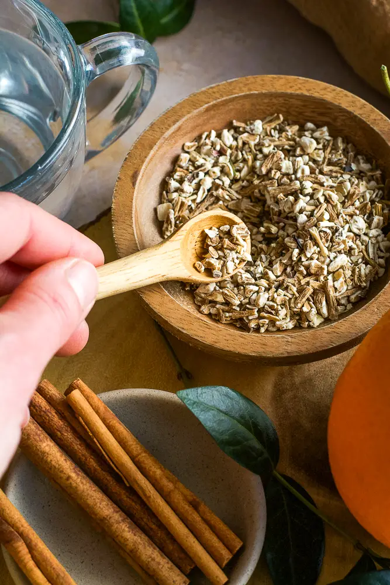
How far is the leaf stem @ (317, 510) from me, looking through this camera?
304 mm.

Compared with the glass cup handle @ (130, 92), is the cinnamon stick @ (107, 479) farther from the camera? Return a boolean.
False

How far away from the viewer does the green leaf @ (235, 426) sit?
299 mm.

